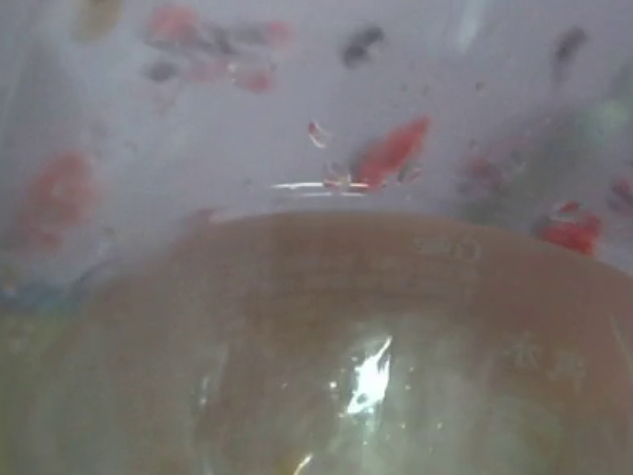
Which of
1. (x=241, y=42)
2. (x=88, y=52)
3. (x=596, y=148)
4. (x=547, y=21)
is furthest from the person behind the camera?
(x=596, y=148)

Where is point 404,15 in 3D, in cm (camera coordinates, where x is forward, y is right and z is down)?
(49.2, 7.0, -17.6)

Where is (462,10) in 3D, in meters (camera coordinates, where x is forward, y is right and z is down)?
(0.519, 0.123, -0.192)

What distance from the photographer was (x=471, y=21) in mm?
536

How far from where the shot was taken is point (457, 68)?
583 mm

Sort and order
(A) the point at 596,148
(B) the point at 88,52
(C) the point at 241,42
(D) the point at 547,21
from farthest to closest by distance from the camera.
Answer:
(A) the point at 596,148, (D) the point at 547,21, (C) the point at 241,42, (B) the point at 88,52

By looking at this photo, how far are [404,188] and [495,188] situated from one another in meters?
0.193

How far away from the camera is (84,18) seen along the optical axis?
0.375 m

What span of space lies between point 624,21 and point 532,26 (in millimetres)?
150

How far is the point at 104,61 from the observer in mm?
401

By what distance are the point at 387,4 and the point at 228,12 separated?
0.420 feet

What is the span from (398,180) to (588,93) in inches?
10.85

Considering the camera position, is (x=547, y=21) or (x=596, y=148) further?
(x=596, y=148)

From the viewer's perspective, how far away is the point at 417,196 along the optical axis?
750mm

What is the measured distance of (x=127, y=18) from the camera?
388mm

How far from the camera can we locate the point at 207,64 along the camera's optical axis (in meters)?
0.445

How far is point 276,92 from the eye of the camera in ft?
1.636

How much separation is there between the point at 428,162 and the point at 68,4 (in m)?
0.440

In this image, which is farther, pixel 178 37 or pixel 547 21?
pixel 547 21

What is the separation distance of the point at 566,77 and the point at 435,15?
26.3 cm

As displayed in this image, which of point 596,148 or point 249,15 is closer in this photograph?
point 249,15

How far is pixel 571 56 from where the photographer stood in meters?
0.662

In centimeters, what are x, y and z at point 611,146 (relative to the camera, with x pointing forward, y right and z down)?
(77.7, 38.0, -11.7)
